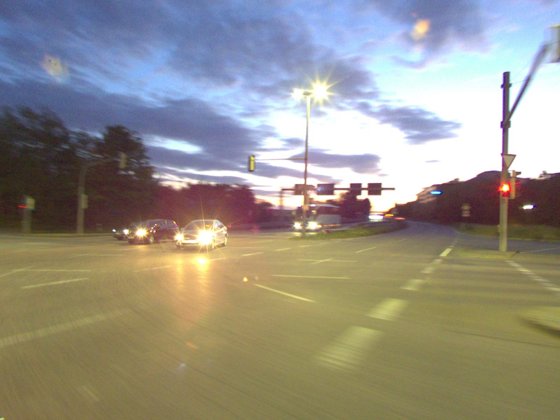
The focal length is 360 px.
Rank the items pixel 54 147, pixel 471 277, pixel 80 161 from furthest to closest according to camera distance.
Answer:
pixel 80 161, pixel 54 147, pixel 471 277

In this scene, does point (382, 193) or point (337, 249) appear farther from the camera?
point (382, 193)

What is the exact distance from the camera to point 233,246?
20715mm

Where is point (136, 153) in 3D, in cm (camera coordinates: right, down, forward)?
(-1738, -662, 4271)

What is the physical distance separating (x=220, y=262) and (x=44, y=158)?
119ft

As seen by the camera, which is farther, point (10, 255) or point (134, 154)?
point (134, 154)

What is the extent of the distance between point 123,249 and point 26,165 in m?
29.5

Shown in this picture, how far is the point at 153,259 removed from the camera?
13.5 m

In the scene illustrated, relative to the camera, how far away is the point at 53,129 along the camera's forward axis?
129 ft

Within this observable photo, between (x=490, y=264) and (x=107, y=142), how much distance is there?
40.9 metres

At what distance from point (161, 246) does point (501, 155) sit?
17.4 meters

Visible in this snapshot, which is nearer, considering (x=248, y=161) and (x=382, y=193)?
(x=248, y=161)

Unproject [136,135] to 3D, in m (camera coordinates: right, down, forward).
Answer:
(-17.87, -9.03, 43.89)

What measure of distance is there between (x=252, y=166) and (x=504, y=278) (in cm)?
2297

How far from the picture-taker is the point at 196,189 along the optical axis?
60.0 metres

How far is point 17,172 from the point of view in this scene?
129ft

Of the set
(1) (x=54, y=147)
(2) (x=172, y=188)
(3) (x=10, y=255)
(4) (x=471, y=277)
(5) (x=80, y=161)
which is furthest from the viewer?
(2) (x=172, y=188)

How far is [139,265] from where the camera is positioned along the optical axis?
38.0 ft

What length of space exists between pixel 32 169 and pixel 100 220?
909cm

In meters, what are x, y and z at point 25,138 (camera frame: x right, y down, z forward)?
(-28.70, -7.80, 39.00)

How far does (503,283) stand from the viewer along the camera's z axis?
29.5ft

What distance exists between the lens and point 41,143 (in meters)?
40.5

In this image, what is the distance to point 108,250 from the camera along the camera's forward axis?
1693 cm
